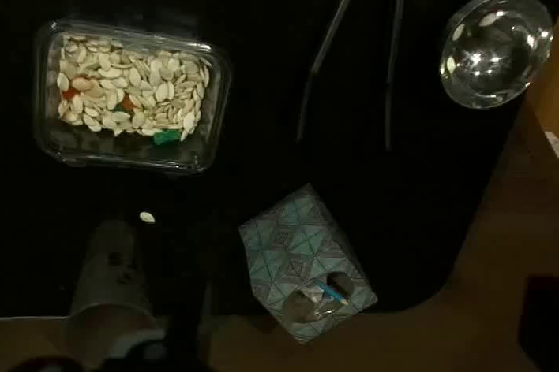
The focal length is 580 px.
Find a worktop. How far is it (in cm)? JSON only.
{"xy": [21, 226], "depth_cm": 70.2}
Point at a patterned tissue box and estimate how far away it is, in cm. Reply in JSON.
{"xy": [298, 252], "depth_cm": 66.6}
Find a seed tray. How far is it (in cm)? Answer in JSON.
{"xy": [105, 153], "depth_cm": 61.5}
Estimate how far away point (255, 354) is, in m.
0.792
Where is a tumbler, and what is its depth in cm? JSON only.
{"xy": [109, 277], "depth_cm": 61.0}
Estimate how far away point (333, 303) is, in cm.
70.2
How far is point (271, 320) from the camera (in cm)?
84.8
